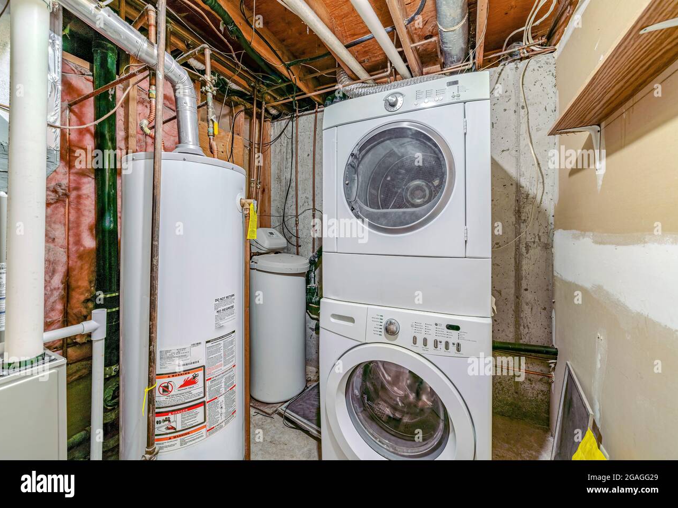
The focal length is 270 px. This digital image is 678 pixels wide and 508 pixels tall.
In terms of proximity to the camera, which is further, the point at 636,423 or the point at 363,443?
the point at 363,443

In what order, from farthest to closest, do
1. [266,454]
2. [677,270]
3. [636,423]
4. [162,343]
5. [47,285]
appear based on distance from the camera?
[266,454], [47,285], [162,343], [636,423], [677,270]

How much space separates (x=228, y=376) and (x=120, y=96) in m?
1.51

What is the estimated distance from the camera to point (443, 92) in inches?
43.7

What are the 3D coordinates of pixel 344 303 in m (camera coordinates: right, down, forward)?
(0.02, 0.24, 1.30)

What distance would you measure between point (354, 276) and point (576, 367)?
3.44 feet

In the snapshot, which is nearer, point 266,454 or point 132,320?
point 132,320

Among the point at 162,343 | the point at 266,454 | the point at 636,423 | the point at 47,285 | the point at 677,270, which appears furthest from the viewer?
the point at 266,454

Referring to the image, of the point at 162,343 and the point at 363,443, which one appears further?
the point at 363,443

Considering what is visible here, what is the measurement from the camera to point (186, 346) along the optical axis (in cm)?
100

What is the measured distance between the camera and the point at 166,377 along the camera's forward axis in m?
0.98

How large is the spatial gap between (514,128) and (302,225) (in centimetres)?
169

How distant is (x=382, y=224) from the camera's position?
1.21m

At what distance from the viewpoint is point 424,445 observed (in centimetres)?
119

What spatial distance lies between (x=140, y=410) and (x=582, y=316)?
5.91ft

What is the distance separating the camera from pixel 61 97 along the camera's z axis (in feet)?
4.12

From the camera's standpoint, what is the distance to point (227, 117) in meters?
2.07

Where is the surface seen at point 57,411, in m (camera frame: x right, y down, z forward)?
(-0.76, 0.43, 0.73)

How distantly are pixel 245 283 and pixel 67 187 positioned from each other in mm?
953

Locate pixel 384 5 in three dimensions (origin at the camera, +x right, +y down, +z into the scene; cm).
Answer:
(24, -133, 145)

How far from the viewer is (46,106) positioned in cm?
70

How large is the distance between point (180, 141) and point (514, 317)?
2.10 m

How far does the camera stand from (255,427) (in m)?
1.75
